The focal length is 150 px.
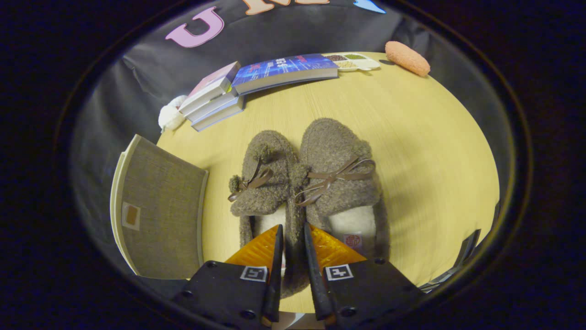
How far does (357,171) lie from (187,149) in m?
0.44

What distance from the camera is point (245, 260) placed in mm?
80

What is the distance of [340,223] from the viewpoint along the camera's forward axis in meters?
0.17

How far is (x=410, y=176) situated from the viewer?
0.17m

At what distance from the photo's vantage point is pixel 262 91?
1.116 feet

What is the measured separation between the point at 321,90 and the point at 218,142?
27.2cm

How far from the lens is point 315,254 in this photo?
0.09 metres

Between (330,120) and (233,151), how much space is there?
201mm

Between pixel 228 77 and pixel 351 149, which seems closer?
pixel 351 149

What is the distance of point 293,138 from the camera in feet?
0.83

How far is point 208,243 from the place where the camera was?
21.2cm

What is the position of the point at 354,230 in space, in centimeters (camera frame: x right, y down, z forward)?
(6.9, 8.2, 15.8)

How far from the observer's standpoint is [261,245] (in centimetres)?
10.2

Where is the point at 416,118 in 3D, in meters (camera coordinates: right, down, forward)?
(0.227, -0.115, 0.200)

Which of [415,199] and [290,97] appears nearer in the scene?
[415,199]

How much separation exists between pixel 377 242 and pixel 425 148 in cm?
18.3

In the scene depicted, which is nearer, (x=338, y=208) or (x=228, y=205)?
(x=338, y=208)

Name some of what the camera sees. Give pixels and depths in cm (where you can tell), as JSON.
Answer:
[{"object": "blue book", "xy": [286, 71], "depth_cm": 27.6}, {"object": "divided white tray", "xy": [357, 62]}, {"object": "grey fabric storage box", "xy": [160, 206]}, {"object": "yellow table", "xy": [425, 151]}]
